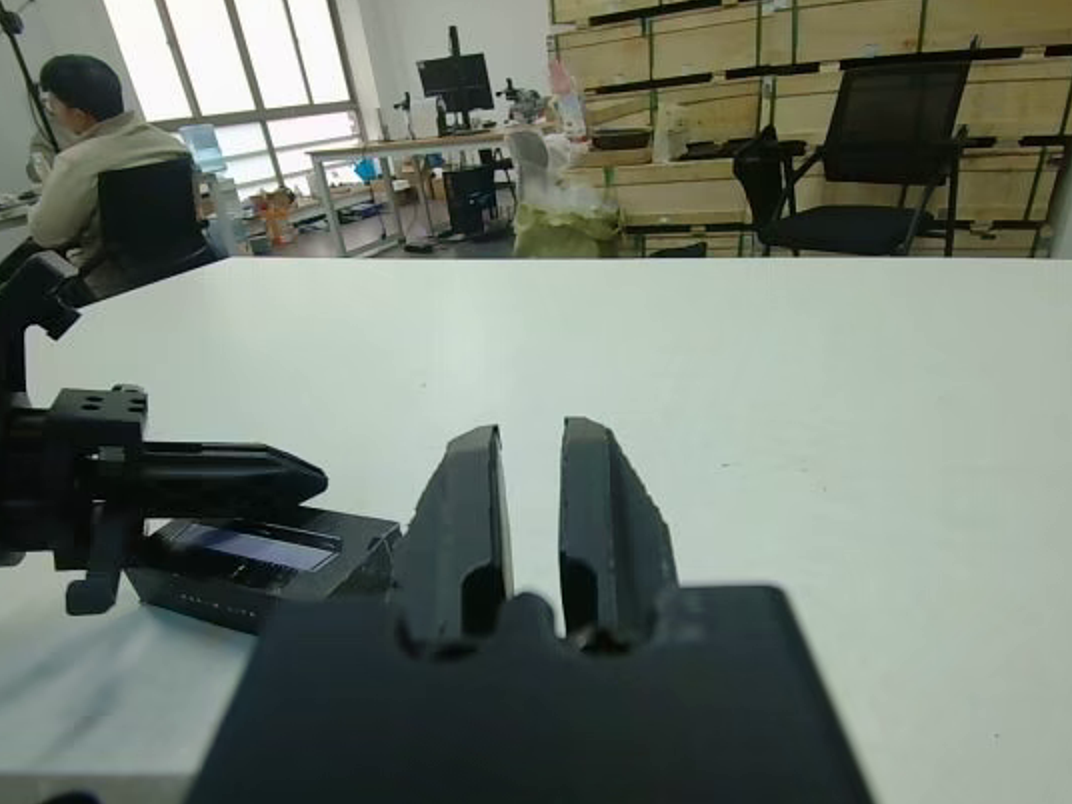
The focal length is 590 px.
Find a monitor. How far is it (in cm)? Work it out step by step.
Pixel: (453, 79)
Opposite edges: (424, 87), (488, 81)
Apparent size = sqrt((488 - 424)^2 + (87 - 81)^2) = 64 px
Actual size ≈ 39.0 cm
Depth = focal length * actual size / apparent size = 590 * 39.0 / 64 = 359.5 cm
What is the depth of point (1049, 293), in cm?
49.9
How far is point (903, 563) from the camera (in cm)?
24.4
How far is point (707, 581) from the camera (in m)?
0.246
